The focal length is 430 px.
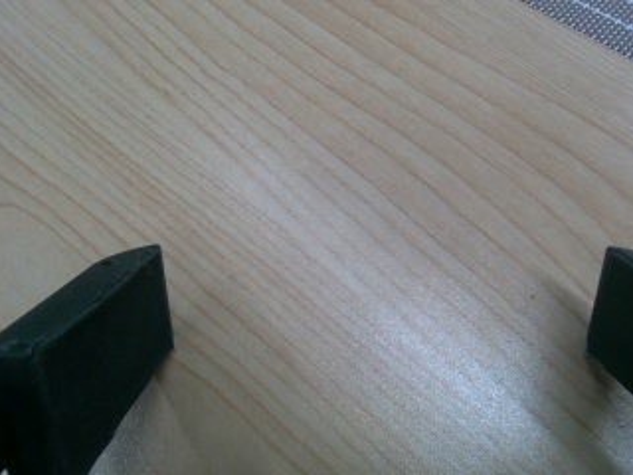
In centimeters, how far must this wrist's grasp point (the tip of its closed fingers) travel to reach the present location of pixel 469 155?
4.0

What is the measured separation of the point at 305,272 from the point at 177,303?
0.030m

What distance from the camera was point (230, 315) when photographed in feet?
0.325

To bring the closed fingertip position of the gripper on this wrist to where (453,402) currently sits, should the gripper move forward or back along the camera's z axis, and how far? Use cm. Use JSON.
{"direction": "back", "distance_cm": 2.4}

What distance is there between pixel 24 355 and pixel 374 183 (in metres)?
0.084

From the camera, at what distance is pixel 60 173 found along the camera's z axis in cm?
11.9

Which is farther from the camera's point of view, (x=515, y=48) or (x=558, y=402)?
(x=515, y=48)

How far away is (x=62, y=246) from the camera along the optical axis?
0.358 ft

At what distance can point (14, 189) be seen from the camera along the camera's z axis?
0.117 m

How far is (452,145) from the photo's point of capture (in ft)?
0.386

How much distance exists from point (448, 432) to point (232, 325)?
2.01 inches

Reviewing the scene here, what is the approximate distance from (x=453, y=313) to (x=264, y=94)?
0.083m

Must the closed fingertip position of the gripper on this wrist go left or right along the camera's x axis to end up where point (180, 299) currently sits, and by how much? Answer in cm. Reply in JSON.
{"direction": "left", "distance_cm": 4.6}

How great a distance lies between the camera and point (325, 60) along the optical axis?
134 millimetres

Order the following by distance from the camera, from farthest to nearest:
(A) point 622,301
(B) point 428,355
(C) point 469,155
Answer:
(C) point 469,155, (B) point 428,355, (A) point 622,301

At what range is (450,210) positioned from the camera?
10.9 cm

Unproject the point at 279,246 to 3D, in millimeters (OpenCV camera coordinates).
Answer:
(-9, 2, 106)

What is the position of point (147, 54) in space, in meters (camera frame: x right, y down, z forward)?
(-0.054, -0.058, 0.139)

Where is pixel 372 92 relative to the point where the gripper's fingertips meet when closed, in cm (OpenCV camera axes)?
(0.2, -5.0, 1.6)

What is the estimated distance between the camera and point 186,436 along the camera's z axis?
8.8cm

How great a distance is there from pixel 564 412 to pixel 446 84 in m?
0.094

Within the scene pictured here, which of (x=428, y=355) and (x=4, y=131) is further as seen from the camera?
(x=4, y=131)

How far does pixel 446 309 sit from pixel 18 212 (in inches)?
4.33

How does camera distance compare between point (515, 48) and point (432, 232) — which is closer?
point (432, 232)

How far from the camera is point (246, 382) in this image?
3.63 inches

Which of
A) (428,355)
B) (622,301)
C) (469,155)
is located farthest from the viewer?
(469,155)

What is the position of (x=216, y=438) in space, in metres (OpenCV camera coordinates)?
(-0.020, 0.040, 0.088)
